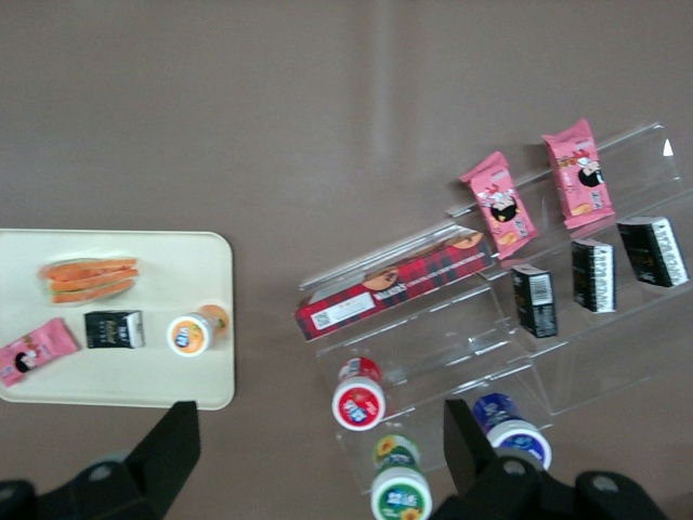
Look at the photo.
The sandwich @ 90,277 is how far from the camera, in cm? That's 57.3 cm.
please estimate depth for the point at 625,115
In cm, please. About 55.7 cm.
When you look at this picture and think about how far things are from the camera, which would you say is nearer, the cream tray @ 164,261 or the point at 525,442? the point at 525,442
How far is the point at 632,99 away from the cream tray @ 164,261, in cm? Approximately 69.1 cm.
